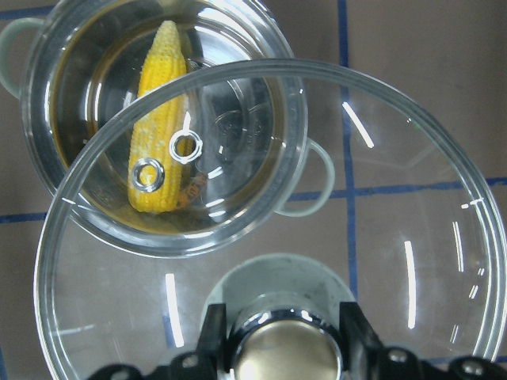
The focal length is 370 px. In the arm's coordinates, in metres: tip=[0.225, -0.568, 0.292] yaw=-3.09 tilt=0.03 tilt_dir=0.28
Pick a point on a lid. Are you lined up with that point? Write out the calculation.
Lid: pixel (405, 239)
Where the gripper would land: (282, 322)
Error right in the picture ≈ 0.165 m
Error up in the picture ≈ -0.041 m (measured in the arm's xy plane; from this camera angle, the point appears above the landing spot)
Picture right, in the arm's axes = (cos(yaw), sin(yaw)) = (cos(-3.09), sin(-3.09)) = (-0.999, -0.052)
Picture up, in the arm's axes = (-sin(yaw), cos(yaw)) = (0.052, -0.999)
Move = error right × picture right + error up × picture up = 0.165 × (-0.999, -0.052) + (-0.041) × (0.052, -0.999) = (-0.167, 0.032) m
Target = tip + move = (0.225, -0.568) + (-0.167, 0.032) = (0.058, -0.536) m
Length of the move = √((-0.167)² + 0.032²) = 0.170 m
Lined up (within 0.02 m)? 0.170 ≥ 0.02, so no
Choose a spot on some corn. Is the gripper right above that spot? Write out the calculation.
Corn: pixel (164, 65)
Where the gripper would land: (282, 322)
Error right in the picture ≈ -0.098 m
Error up in the picture ≈ 0.153 m
Picture right, in the arm's axes = (cos(yaw), sin(yaw)) = (cos(-3.09), sin(-3.09)) = (-0.999, -0.052)
Picture up, in the arm's axes = (-sin(yaw), cos(yaw)) = (0.052, -0.999)
Move = error right × picture right + error up × picture up = -0.098 × (-0.999, -0.052) + 0.153 × (0.052, -0.999) = (0.106, -0.148) m
Target = tip + move = (0.225, -0.568) + (0.106, -0.148) = (0.331, -0.716) m
Length of the move = √(0.106² + (-0.148)²) = 0.182 m
Lined up (within 0.02 m)? 0.182 ≥ 0.02, so no
